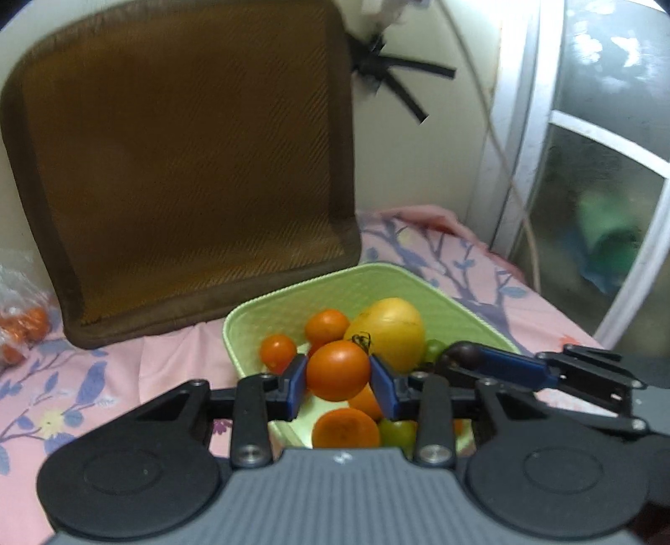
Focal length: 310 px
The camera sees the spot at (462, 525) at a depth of 4 centimeters.
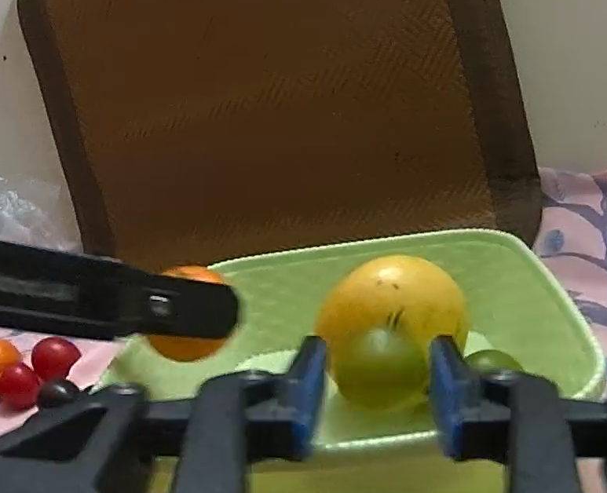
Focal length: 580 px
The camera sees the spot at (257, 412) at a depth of 10 centimeters.
